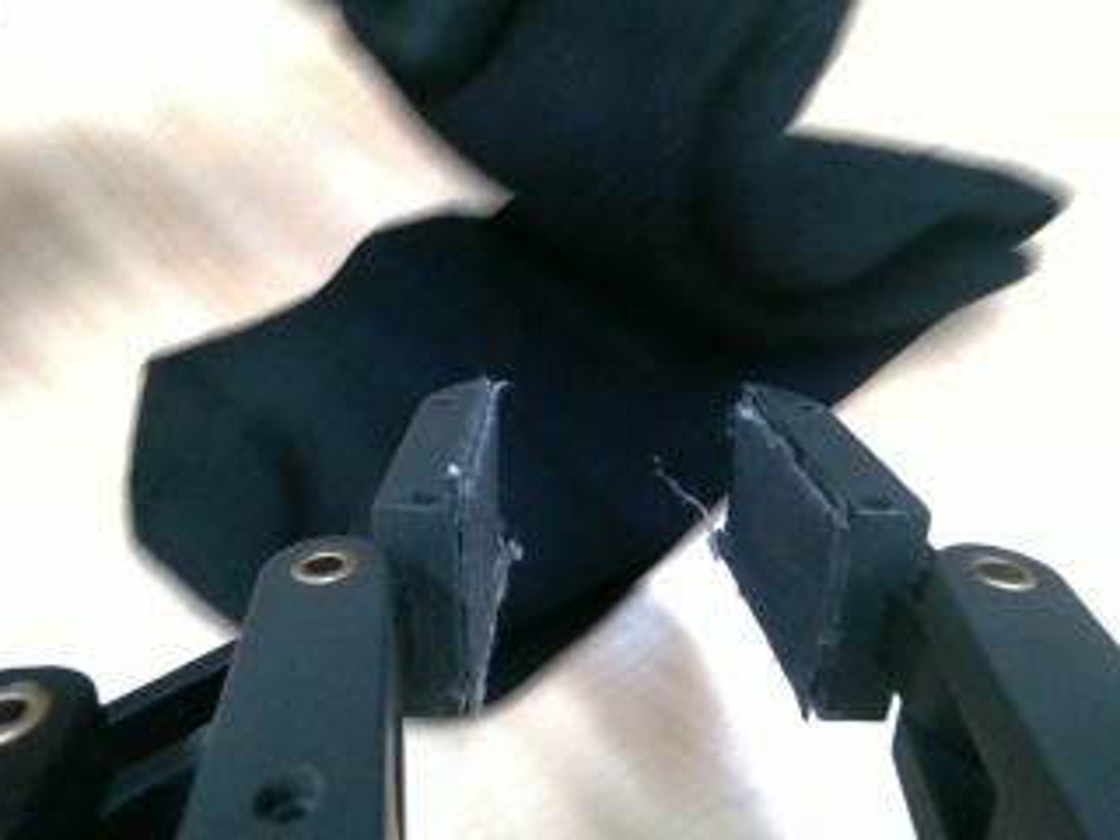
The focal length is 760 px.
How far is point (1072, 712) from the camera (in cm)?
4.6
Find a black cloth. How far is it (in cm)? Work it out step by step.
Position in the image: (708, 253)
Edge pixels: (194, 588), (803, 95)
Size in pixels = sqrt((803 - 194)^2 + (588 - 95)^2) = 784 px
True size: about 13.1 cm
Distance = focal length * true size / size in pixels = 760 * 13.1 / 784 = 12.7 cm
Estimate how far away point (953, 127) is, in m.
0.19
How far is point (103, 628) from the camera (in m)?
0.13
